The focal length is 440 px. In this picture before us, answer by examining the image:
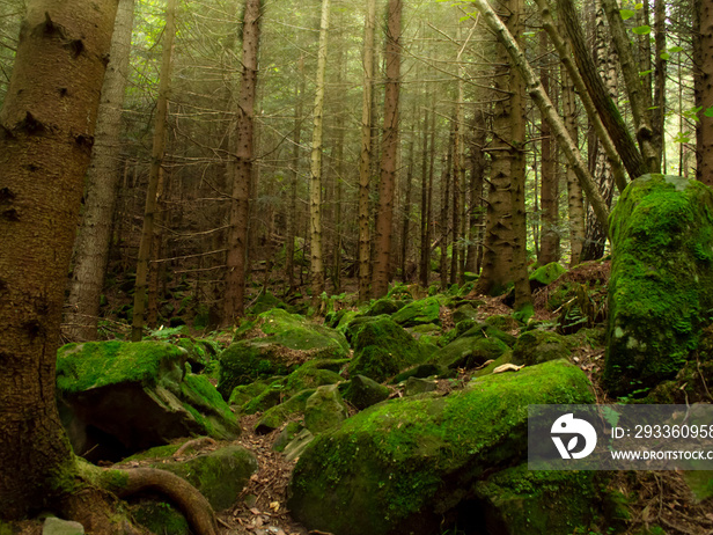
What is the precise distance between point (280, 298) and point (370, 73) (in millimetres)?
9766

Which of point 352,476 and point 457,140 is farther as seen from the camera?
point 457,140

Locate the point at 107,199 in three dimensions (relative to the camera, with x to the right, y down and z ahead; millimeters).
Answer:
(-4964, -1346, 8636)

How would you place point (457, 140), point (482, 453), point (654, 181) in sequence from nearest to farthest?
point (482, 453) < point (654, 181) < point (457, 140)

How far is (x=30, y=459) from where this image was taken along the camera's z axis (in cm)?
214

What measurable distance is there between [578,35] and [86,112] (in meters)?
3.99

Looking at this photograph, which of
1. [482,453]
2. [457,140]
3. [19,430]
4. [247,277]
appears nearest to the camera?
[19,430]

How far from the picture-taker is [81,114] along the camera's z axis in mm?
2283

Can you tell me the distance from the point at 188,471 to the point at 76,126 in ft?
8.02

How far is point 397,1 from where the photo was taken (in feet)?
41.6

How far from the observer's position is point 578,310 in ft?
17.3

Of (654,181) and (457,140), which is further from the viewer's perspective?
(457,140)

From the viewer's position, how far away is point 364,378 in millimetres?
4844

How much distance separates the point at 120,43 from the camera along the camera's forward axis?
9.09 metres

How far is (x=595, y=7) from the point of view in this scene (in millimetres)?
14208

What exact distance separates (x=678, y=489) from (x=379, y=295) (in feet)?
34.0

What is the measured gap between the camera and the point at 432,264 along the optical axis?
92.7 ft

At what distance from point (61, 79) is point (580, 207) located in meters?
13.0

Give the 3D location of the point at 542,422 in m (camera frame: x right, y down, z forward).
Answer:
(1.31, 1.09, 3.15)

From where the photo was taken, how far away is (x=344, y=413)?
175 inches

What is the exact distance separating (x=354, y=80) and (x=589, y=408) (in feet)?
73.3

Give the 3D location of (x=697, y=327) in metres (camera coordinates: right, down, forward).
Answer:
(2.65, 0.46, 3.50)
